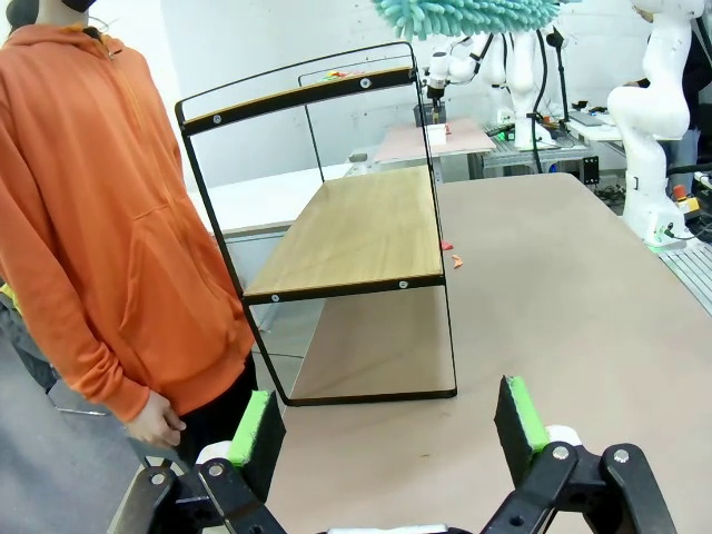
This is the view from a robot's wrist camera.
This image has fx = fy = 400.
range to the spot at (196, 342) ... 0.591 meters
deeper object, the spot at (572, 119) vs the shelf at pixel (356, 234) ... The spot at (572, 119)
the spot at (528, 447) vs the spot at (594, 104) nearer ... The spot at (528, 447)
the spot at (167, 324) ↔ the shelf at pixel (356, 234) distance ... 0.318 meters
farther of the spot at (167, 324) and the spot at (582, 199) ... The spot at (582, 199)
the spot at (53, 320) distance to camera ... 0.408 meters
